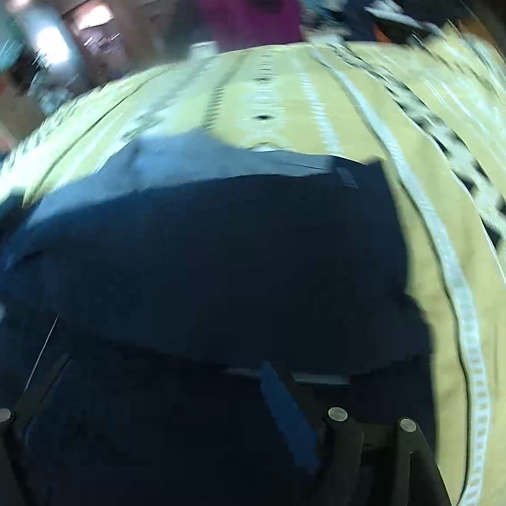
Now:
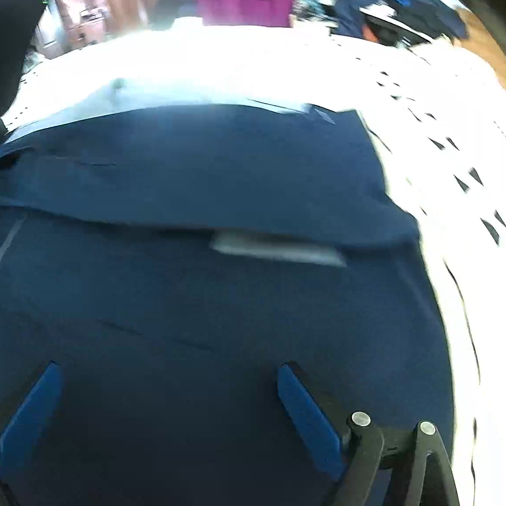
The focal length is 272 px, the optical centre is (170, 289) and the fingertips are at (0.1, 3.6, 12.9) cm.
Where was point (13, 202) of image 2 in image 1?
[44, 306]
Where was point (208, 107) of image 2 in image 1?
[227, 182]
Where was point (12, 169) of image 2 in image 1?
[38, 263]
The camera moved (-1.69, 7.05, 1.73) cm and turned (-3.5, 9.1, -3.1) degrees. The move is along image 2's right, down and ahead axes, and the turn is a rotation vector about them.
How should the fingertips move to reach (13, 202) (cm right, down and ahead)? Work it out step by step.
Match in image 1: (44, 306)
Lens distortion: too large to triangulate
Estimated depth ≈ 20.3 cm
Right of the camera ≈ -13.9 cm
Down from the camera ≈ -7.6 cm
From the fingertips = (right, down, depth) - fingertips = (-13.9, -7.6, 20.3) - (0.1, 3.6, 12.9) = (-14.0, -11.2, 7.4) cm
If I closed now, would that point be between the fingertips? no
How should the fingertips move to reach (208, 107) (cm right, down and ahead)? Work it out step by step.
Match in image 1: (227, 182)
Lens distortion: too large to triangulate
Estimated depth ≈ 21.7 cm
Right of the camera ≈ 3.6 cm
Down from the camera ≈ -17.5 cm
From the fingertips = (right, down, depth) - fingertips = (3.6, -17.5, 21.7) - (0.1, 3.6, 12.9) = (3.5, -21.1, 8.8) cm
If I closed now, would that point be between the fingertips? no
